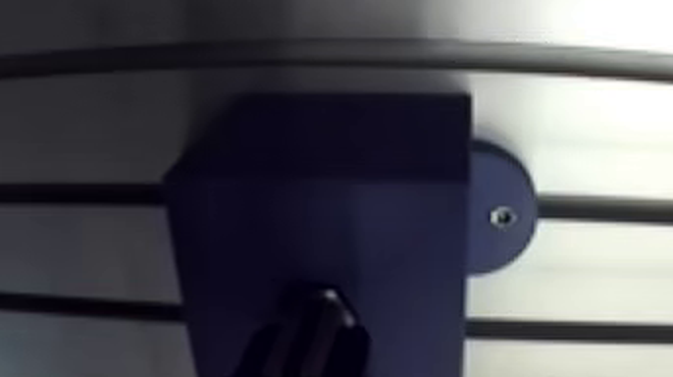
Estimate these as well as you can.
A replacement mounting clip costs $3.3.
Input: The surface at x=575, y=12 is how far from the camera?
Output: around 21.4 centimeters
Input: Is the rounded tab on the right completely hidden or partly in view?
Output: The rounded tab is partly in view, sticking out from behind the box-like shape.
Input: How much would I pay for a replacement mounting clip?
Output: $3.3
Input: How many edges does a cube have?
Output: A cube has 12 edges.
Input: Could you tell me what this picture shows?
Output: It shows a close-up of a dark blue, box-like object with a rounded tab on its right side, in front of a pale surface crossed by dark horizontal bars or lines.
